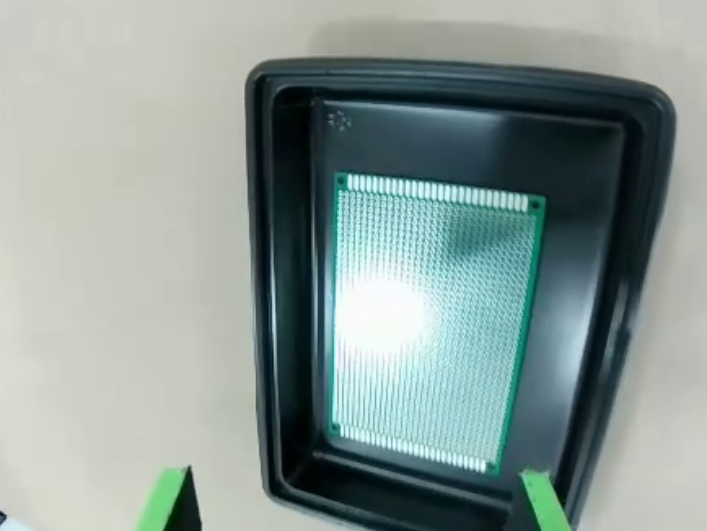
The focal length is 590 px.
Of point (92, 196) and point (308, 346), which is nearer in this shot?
point (308, 346)

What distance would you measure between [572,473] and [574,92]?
13.4 centimetres

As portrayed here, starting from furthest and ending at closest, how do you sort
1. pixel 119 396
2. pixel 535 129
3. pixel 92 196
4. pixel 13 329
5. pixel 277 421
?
pixel 13 329
pixel 119 396
pixel 92 196
pixel 277 421
pixel 535 129

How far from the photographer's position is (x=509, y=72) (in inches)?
6.32

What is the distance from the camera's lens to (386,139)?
213mm

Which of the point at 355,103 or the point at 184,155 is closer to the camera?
the point at 355,103

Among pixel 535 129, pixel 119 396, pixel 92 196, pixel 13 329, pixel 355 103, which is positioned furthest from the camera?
pixel 13 329

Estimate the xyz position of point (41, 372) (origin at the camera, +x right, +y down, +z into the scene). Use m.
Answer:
(-0.208, 0.067, 0.345)

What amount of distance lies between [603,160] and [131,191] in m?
0.21

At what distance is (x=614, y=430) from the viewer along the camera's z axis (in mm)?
210

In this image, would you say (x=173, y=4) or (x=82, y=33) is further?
(x=82, y=33)

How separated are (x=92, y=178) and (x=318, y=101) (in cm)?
13.6

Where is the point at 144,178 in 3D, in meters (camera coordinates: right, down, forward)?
(-0.099, -0.043, 0.263)

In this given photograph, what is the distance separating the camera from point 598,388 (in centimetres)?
17.8

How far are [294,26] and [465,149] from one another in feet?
0.27

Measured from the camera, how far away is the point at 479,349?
8.75 inches

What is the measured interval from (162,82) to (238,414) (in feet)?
0.54

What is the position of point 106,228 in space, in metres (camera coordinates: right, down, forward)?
(-0.127, -0.021, 0.283)

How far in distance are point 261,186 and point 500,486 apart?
0.16m

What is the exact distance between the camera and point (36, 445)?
37.8 centimetres

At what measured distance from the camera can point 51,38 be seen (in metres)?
0.26

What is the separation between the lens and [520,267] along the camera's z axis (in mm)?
207

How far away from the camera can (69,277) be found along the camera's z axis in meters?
0.30
